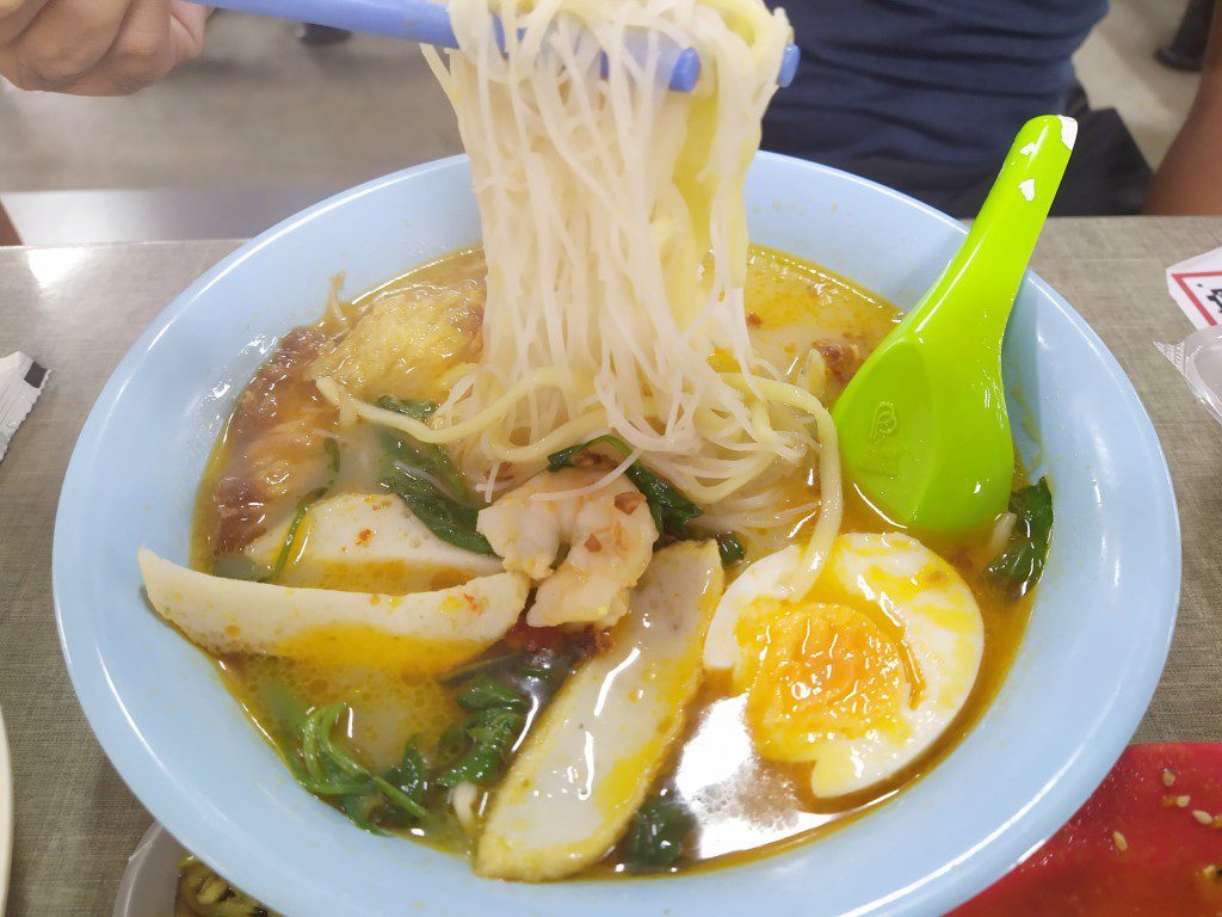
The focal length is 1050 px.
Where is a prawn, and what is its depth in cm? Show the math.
Pixel: (587, 536)
Edges: (503, 497), (634, 584)
Span in the image = √((634 − 503)² + (584 − 497)²) = 157 px
Real span ≈ 3.2 cm
Depth = focal length × real span / span in the image = 1050 × 3.2 / 157 = 21.4 cm
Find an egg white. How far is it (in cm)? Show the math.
Pixel: (924, 635)
Edges: (795, 546), (940, 733)
Span in the image = √((940 − 795)² + (733 − 546)²) = 237 px
Real span ≈ 4.7 cm
Depth = focal length × real span / span in the image = 1050 × 4.7 / 237 = 20.8 cm
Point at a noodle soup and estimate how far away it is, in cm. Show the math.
Pixel: (523, 658)
Edges: (205, 493), (994, 689)
Span in the image = √((994 − 205)² + (689 − 493)²) = 813 px
Real span ≈ 17.0 cm
Depth = focal length × real span / span in the image = 1050 × 17.0 / 813 = 22.0 cm
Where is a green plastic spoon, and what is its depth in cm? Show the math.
Pixel: (954, 361)
Edges: (899, 522), (1049, 115)
Span in the image = √((1049 − 899)² + (522 − 115)²) = 434 px
Real span ≈ 9.2 cm
Depth = focal length × real span / span in the image = 1050 × 9.2 / 434 = 22.3 cm
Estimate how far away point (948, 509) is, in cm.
22.1
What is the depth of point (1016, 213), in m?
0.227
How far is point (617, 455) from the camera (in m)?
0.227
